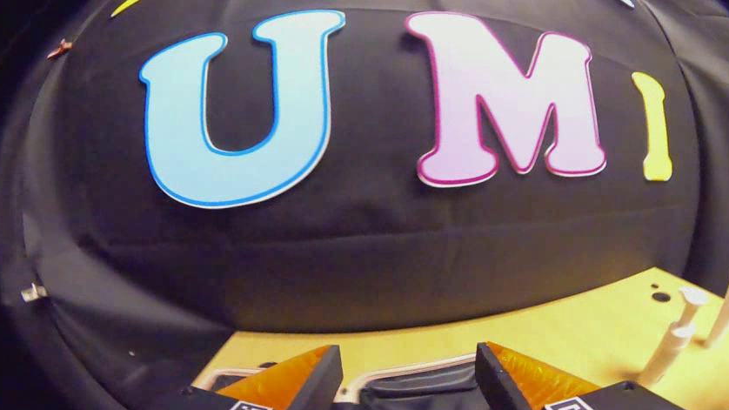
Question: What is the distance between the camera and the point at 568,255? (Unit: centimeters)
Answer: 40.3 centimeters

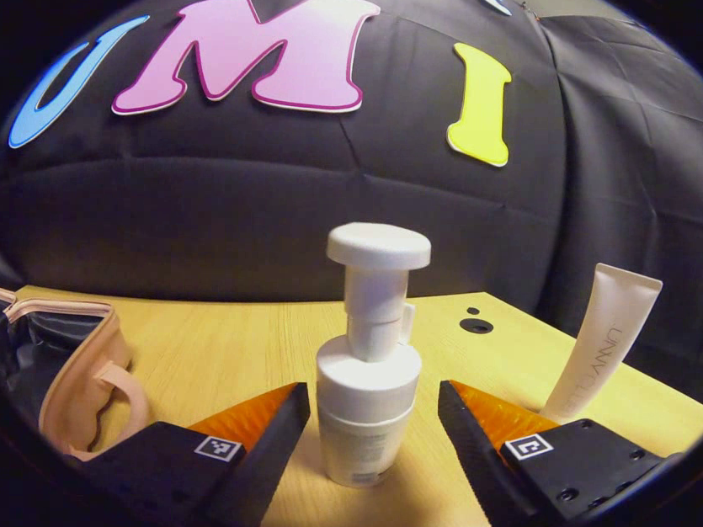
Question: What is the distance between the camera and the point at 180,229? (Unit: centimeters)
Answer: 30.7 centimeters

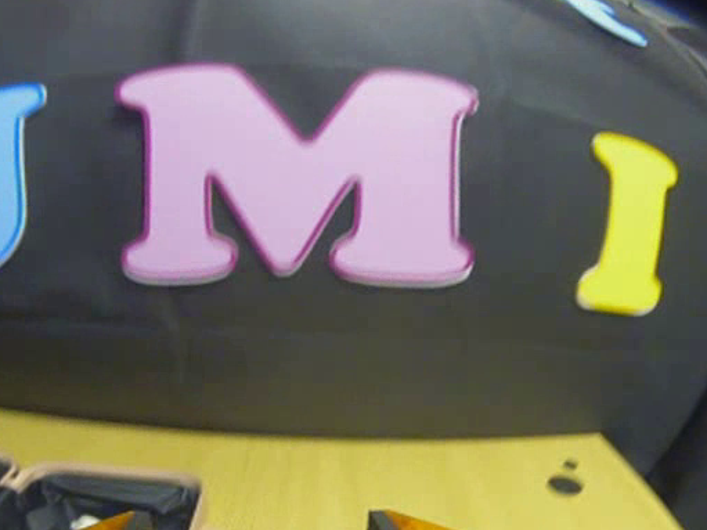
Question: What is the distance between the camera and the point at 544,503? (Unit: centimeters)
Answer: 47.4 centimeters

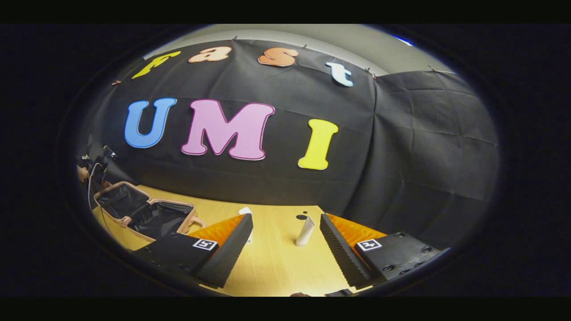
Question: What is the distance between the camera and the point at 203,193? (Unit: centimeters)
Answer: 60.5 centimeters

